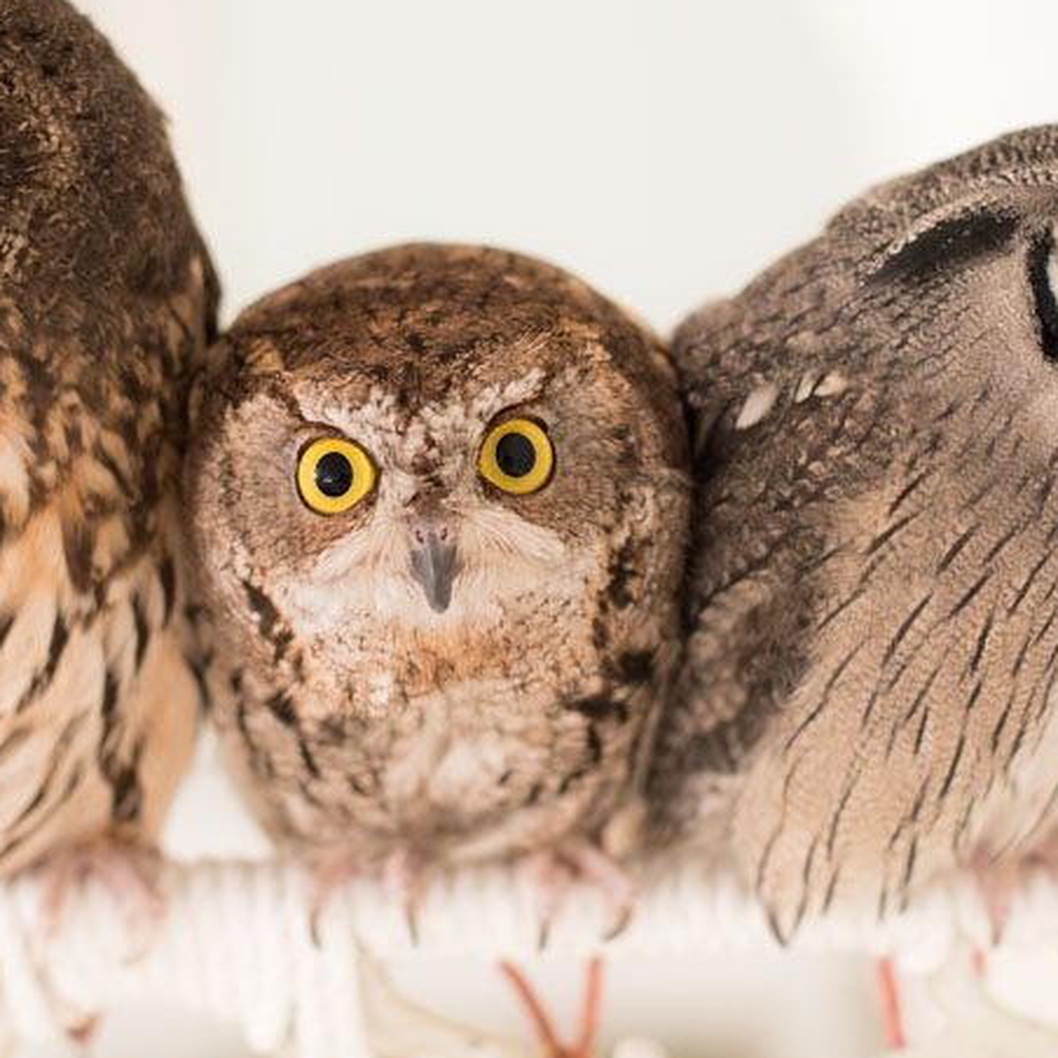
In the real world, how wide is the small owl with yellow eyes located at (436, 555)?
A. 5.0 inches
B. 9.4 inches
A

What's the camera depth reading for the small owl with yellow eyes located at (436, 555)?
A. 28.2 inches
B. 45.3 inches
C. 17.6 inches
A

